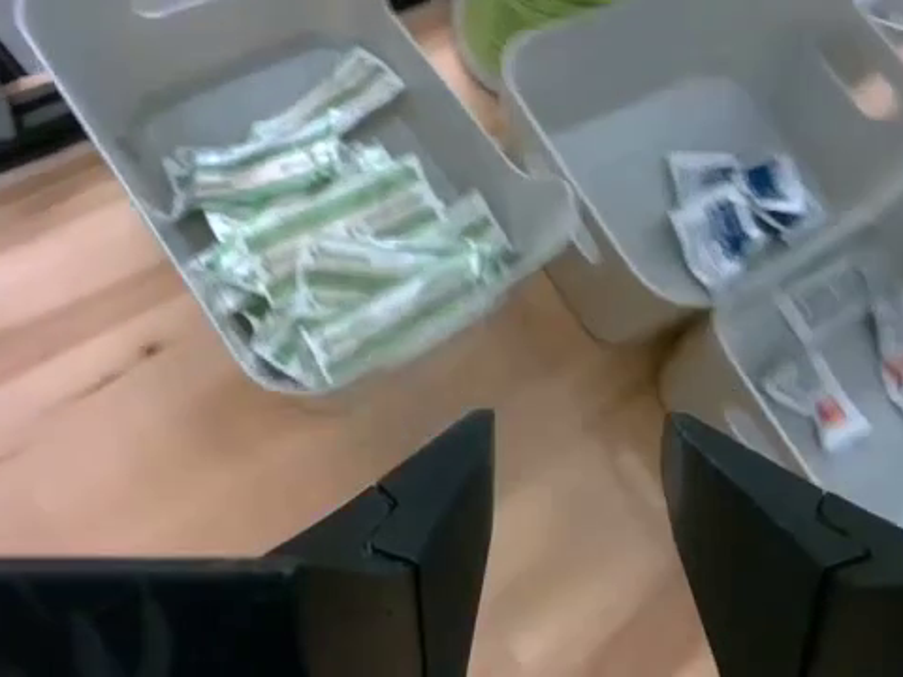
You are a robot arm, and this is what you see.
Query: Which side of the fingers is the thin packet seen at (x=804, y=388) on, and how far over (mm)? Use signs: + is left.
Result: -133
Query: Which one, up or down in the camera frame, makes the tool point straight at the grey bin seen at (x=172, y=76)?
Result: up
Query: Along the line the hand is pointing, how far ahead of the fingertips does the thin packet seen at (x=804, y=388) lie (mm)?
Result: 190
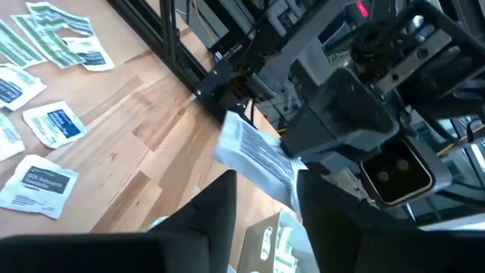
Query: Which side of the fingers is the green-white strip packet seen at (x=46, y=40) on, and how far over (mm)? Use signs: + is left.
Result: 271
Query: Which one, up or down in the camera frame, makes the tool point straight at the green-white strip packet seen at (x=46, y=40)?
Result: up
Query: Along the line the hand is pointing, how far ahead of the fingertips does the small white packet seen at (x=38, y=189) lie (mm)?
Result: 113
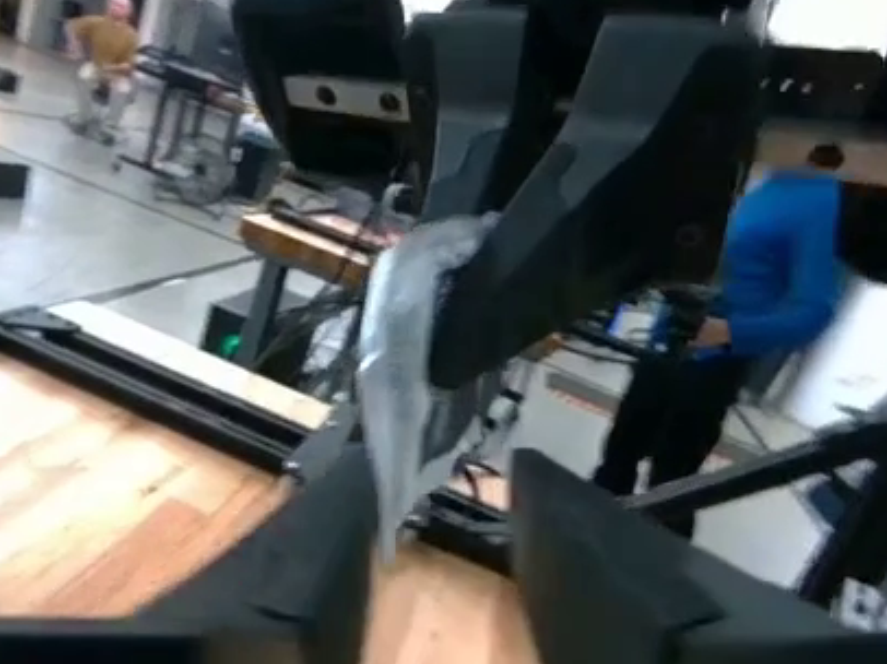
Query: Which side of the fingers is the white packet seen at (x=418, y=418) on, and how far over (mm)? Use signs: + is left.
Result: 5
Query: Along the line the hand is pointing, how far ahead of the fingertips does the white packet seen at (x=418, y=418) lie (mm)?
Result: 6
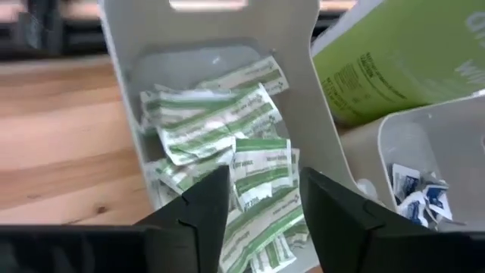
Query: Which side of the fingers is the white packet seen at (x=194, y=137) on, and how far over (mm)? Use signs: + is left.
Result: 45
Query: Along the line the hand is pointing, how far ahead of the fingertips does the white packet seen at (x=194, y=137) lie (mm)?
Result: 66
